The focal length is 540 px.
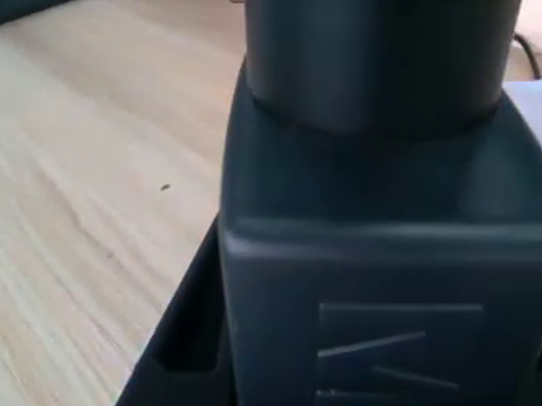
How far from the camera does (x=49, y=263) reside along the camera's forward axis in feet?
1.02

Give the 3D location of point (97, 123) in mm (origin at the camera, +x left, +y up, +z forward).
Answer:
(135, 62, 428)

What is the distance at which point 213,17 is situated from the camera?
1.942ft

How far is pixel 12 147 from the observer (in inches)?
15.97

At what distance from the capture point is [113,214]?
34.1 centimetres

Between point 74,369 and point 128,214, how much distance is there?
112 mm

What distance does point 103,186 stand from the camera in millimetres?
364

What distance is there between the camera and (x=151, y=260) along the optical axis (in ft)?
1.01

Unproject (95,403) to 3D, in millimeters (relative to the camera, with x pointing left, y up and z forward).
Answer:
(79, -92, 241)

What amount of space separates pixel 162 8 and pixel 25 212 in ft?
1.16

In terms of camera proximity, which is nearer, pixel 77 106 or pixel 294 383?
pixel 294 383

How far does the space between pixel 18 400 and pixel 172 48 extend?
0.38 m

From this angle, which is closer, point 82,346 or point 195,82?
point 82,346

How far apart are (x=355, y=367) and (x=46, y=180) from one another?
13.92 inches

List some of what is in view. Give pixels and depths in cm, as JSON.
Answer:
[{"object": "bottle", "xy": [387, 264], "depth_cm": 5.3}]

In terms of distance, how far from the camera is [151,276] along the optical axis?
0.30 meters

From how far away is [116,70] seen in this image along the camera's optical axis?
19.59 inches

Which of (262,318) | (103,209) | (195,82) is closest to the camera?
(262,318)
